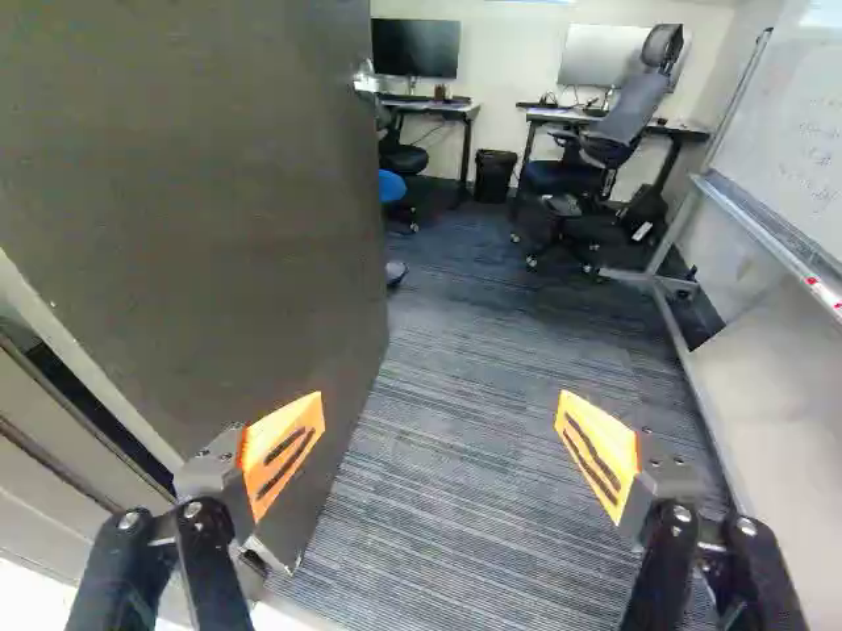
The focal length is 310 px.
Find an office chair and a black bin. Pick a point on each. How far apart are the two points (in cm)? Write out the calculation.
Office chair: at (620, 118), depth ~ 173.3 cm
Black bin: at (495, 174), depth ~ 284.8 cm
Difference across the image ~ 53.4 cm
Depth difference = 284.8 - 173.3 = 111.5 cm
Total distance = sqrt(difference across the image**2 + depth difference**2) = sqrt(53.4**2 + 111.5**2) = 123.6 cm
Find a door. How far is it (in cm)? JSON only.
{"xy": [199, 199], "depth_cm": 37.7}
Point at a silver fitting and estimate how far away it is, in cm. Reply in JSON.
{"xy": [367, 80], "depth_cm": 72.6}
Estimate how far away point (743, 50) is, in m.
1.784
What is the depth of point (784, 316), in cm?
104.4
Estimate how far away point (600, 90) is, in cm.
240.6
